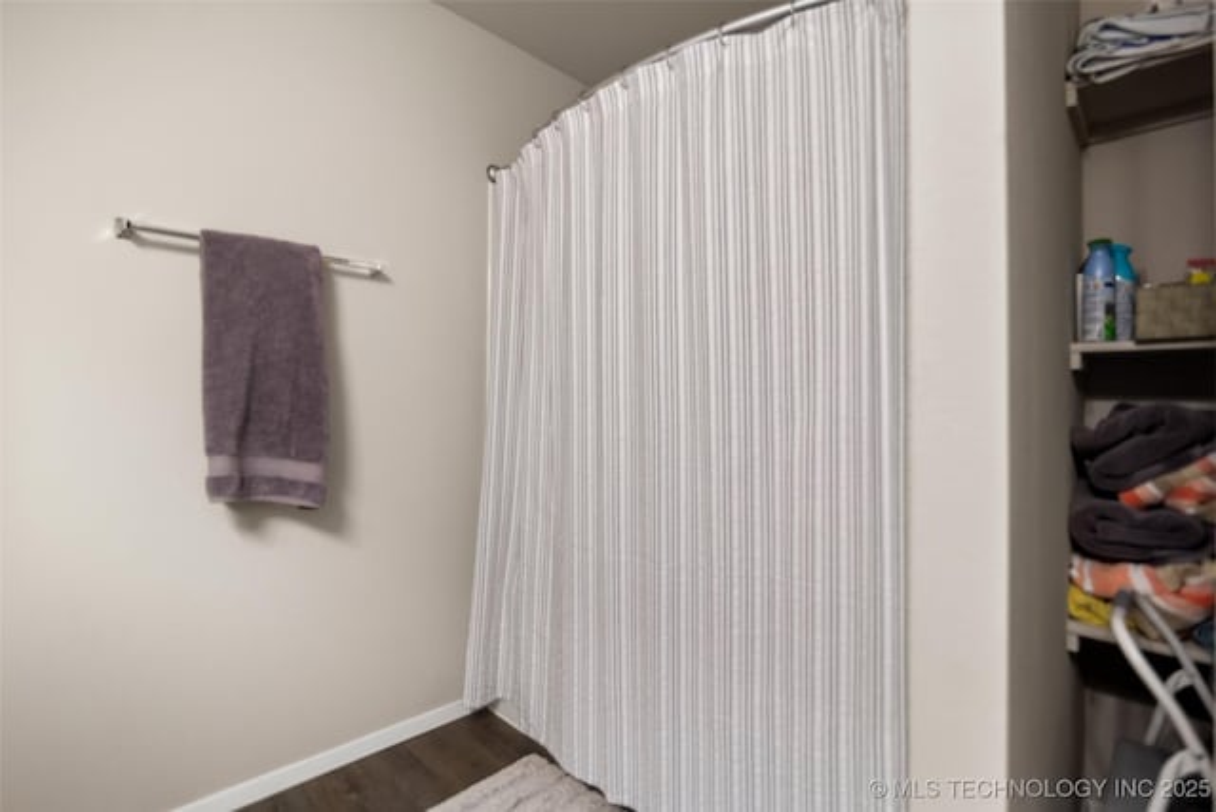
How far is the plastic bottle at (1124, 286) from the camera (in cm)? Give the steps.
Edges: (1124, 243), (1127, 341)
True size ≈ 21.8 cm
Apparent size = √((1127 − 1124)² + (341 − 243)²) = 98 px
Focal length ≈ 550 px
Depth = focal length × true size ÷ apparent size = 550 × 21.8 ÷ 98 = 122.3 cm
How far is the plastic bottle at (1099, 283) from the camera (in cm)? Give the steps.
Edges: (1097, 238), (1097, 342)
True size ≈ 23.1 cm
Apparent size = 342 − 238 = 104 px
Depth = focal length × true size ÷ apparent size = 550 × 23.1 ÷ 104 = 122.2 cm
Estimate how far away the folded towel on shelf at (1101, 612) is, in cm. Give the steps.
Edges: (1066, 596), (1154, 633)
True size ≈ 19.7 cm
Apparent size = √((1154 − 1066)² + (633 − 596)²) = 95 px
Depth = focal length × true size ÷ apparent size = 550 × 19.7 ÷ 95 = 114.1 cm
